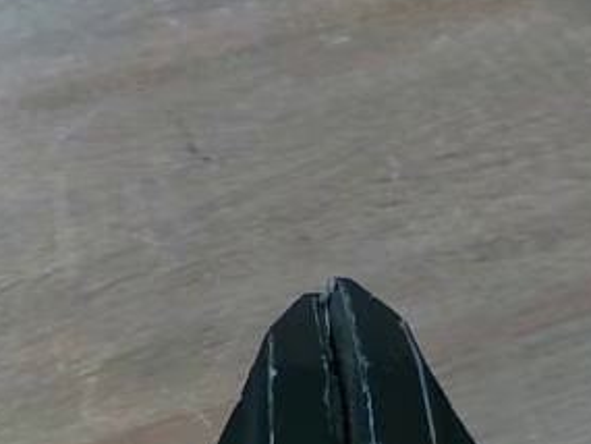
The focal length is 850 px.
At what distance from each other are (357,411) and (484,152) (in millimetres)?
189

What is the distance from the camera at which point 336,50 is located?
0.321 m

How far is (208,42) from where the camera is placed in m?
0.340

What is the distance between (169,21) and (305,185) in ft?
0.453

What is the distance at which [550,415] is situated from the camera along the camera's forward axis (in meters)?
0.182

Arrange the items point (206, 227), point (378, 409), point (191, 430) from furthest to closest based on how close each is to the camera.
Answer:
point (206, 227)
point (191, 430)
point (378, 409)

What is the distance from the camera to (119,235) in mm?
253

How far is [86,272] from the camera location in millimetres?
241

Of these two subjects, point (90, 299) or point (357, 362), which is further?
point (90, 299)

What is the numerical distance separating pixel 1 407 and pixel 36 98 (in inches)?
6.10

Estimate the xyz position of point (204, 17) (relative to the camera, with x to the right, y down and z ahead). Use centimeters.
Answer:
(-3.9, -8.7, 35.8)

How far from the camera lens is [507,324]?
8.04 inches

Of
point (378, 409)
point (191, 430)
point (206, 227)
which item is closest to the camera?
point (378, 409)

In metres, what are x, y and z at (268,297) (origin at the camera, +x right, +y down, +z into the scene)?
(-0.007, 0.020, 0.223)

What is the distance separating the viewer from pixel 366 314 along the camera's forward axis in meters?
0.095

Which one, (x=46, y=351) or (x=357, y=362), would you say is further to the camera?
(x=46, y=351)

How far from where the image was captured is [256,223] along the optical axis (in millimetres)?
248

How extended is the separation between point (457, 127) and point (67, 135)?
5.39 inches

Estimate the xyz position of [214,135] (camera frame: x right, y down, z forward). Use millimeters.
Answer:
(-28, -29, 288)

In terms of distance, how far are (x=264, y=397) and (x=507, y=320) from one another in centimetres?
13.1

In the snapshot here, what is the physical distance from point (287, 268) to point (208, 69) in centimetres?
12.1

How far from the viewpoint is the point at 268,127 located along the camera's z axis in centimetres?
28.7

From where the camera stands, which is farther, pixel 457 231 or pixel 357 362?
pixel 457 231
